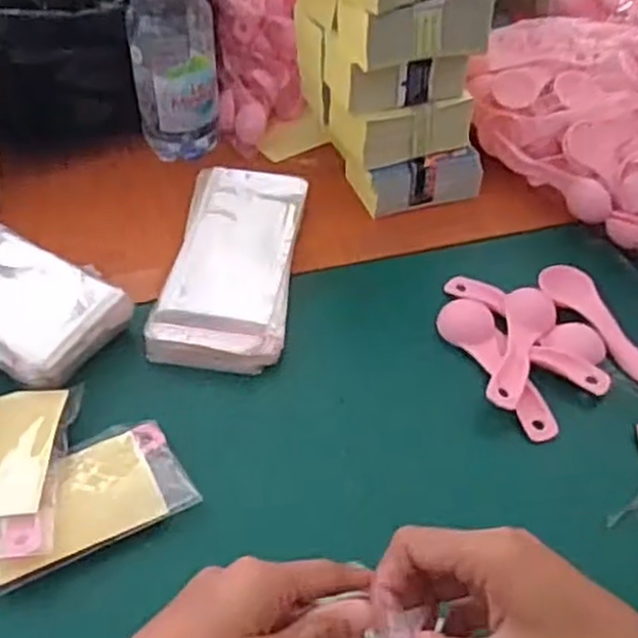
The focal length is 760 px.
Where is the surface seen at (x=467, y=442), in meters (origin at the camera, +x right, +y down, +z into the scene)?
(0.091, 0.077, 0.483)

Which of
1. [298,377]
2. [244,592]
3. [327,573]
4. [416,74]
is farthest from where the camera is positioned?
[416,74]

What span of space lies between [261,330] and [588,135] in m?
0.301

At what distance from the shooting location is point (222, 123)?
0.653 m

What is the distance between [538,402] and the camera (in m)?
0.474

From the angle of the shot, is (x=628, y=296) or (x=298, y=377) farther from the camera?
(x=628, y=296)

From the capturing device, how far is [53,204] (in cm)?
60.3

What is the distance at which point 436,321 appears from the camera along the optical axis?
1.737 ft

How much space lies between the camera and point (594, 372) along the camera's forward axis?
498 mm

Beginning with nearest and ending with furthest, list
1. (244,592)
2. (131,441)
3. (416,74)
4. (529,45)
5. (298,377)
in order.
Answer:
1. (244,592)
2. (131,441)
3. (298,377)
4. (416,74)
5. (529,45)

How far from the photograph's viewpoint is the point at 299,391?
503mm

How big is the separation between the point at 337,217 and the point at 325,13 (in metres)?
0.154

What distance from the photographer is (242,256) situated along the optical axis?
0.539m

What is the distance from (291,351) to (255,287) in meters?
0.051

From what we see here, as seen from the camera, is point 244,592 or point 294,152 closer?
point 244,592

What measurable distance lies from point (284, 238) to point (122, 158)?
0.189 metres

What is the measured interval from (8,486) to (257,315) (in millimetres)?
189

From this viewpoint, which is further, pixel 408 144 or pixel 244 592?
pixel 408 144

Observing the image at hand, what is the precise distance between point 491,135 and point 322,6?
170mm

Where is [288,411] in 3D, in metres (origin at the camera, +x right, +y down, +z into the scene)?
(-0.021, 0.060, 0.497)

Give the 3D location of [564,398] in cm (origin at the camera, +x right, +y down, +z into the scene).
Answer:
(15.3, 5.0, 49.4)

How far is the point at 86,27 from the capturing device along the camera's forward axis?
61.5 cm

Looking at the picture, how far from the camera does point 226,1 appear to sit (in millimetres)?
628
